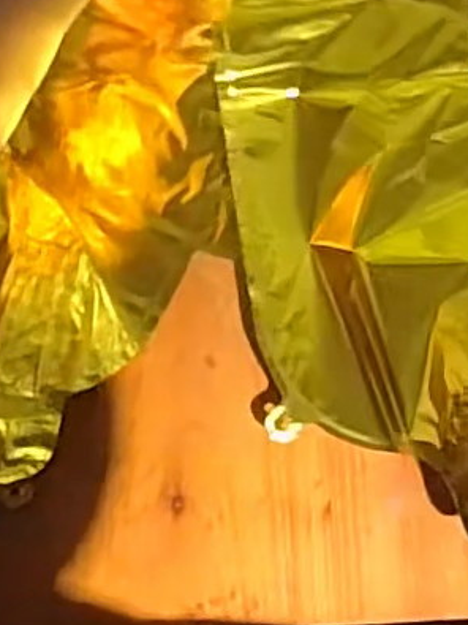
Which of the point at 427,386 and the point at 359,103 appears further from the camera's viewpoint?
the point at 359,103

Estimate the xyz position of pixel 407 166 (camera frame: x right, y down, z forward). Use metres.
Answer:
(0.081, -0.068, 0.405)

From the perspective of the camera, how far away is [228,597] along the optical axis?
0.389 m

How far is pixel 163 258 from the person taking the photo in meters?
0.418

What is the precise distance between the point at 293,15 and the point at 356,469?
21.7cm

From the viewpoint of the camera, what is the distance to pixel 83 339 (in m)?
0.405

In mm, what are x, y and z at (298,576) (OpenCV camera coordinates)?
(28, 117, 386)

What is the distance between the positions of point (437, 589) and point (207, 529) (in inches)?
4.15

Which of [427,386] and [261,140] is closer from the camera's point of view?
[427,386]

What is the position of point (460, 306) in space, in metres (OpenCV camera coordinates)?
(0.100, -0.003, 0.378)

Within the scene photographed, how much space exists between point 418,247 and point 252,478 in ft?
0.421

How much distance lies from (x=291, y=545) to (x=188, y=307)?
0.118 m

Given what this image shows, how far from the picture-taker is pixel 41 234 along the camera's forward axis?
0.422 m

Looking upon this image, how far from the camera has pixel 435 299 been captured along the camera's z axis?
0.383 meters

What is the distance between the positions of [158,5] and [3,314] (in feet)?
0.587

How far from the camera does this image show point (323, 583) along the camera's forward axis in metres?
0.384

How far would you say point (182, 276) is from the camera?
0.415 m

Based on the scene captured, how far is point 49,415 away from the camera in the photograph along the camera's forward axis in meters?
0.391

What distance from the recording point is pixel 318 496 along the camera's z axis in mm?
390

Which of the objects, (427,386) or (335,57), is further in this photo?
(335,57)

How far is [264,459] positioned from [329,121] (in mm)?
160
